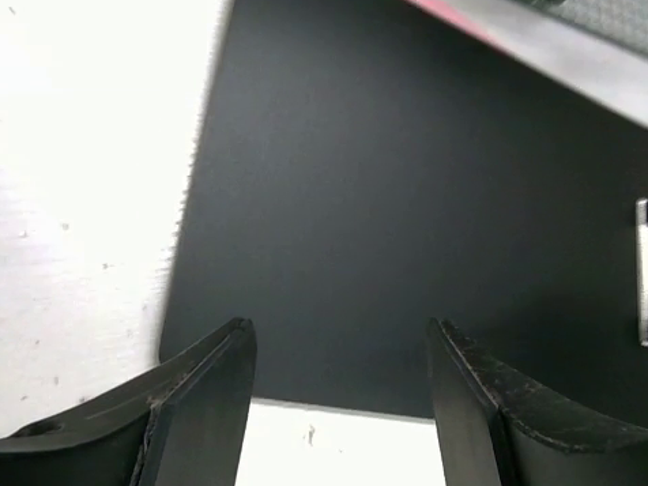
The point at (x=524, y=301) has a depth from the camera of 28.0 cm.
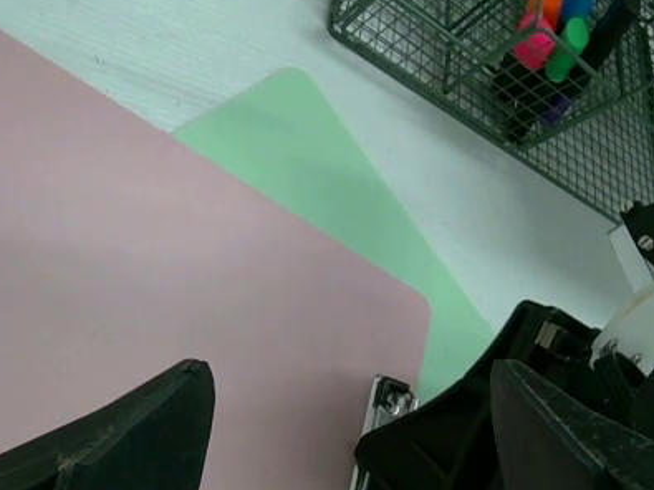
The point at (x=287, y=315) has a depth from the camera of 31.2 cm.
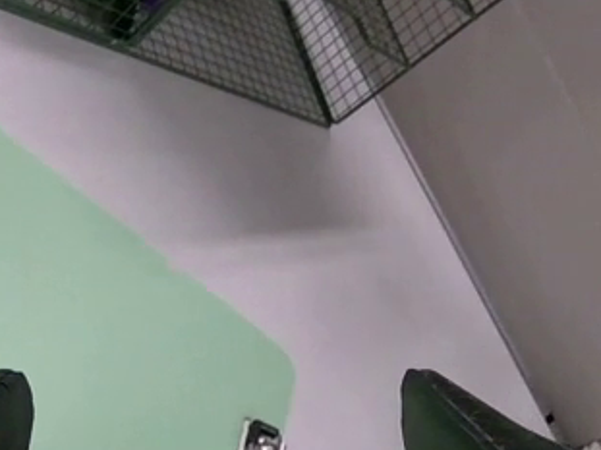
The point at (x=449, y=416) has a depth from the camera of 11.5 cm.
